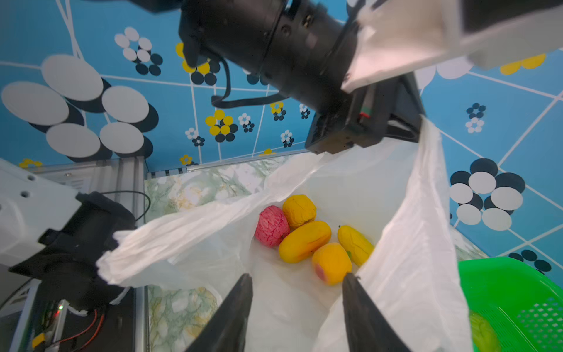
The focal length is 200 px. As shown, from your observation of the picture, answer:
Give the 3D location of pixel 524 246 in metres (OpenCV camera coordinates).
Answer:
(0.546, 0.173, 0.470)

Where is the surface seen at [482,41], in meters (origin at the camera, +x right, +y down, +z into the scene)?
(0.077, -0.051, 0.082)

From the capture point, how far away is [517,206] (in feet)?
1.544

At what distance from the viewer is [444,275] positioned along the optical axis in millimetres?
130

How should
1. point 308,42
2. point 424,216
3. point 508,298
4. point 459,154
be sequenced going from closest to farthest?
point 308,42
point 424,216
point 508,298
point 459,154

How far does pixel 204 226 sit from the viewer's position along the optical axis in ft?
0.378

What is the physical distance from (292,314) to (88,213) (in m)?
0.298

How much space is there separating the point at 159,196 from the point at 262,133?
33.6 centimetres

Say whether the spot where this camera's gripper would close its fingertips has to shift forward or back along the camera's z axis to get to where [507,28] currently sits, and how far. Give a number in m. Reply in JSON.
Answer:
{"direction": "back", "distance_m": 0.018}

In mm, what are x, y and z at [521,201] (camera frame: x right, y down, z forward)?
(532, 69, 465)

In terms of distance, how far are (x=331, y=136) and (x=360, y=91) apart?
0.032m

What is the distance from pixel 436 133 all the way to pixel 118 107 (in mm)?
576

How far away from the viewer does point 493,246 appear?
0.518 metres

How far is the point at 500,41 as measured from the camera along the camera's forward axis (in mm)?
81

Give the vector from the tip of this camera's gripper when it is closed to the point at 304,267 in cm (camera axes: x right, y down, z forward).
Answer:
(1.5, 12.5, 28.6)

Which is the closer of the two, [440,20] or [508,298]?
[440,20]

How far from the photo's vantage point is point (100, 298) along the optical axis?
0.244 meters

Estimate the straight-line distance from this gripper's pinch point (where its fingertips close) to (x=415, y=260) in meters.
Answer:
0.094

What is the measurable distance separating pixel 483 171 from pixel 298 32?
2.079 ft

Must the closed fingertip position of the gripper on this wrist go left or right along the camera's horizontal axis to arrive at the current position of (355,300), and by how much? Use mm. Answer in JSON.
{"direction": "right", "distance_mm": 25}

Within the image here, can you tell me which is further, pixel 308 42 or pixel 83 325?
pixel 83 325

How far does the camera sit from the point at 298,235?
37.3 centimetres

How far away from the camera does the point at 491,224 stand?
1.690ft

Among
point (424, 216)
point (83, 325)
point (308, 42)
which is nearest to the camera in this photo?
point (308, 42)

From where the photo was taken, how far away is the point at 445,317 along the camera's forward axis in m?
0.120

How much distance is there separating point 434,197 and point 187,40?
0.662 ft

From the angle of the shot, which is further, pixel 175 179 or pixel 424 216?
pixel 175 179
